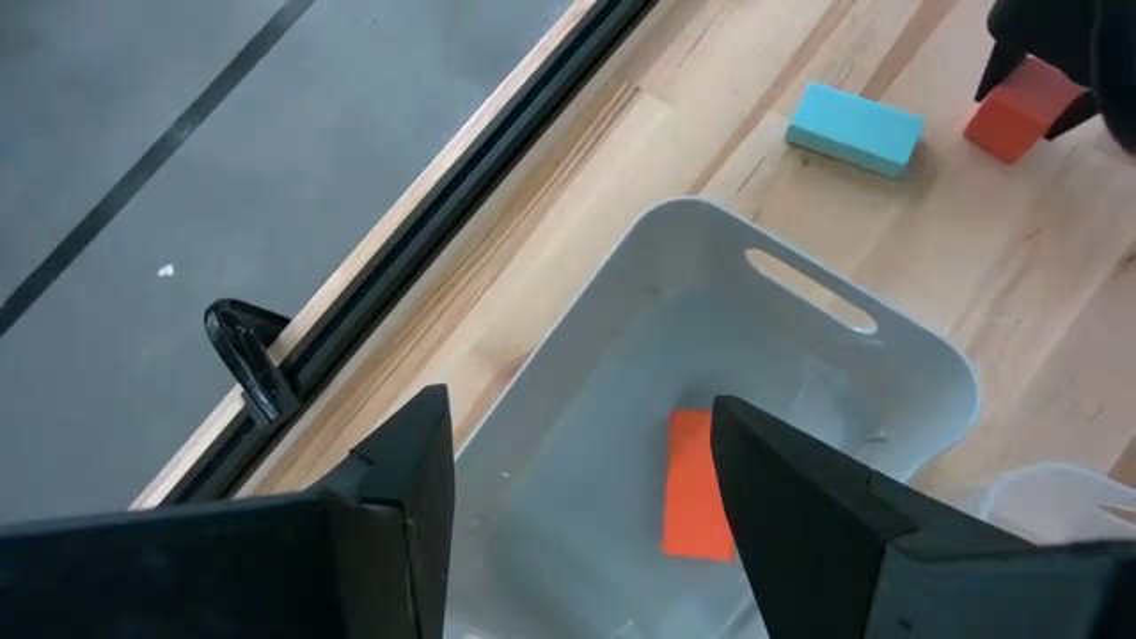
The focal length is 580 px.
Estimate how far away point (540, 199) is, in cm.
32.6
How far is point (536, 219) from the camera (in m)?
0.323
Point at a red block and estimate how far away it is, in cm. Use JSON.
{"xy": [1032, 98], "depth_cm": 26.2}
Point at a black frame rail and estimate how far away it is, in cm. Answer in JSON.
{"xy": [448, 206], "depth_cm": 31.6}
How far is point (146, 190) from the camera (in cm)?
152.2
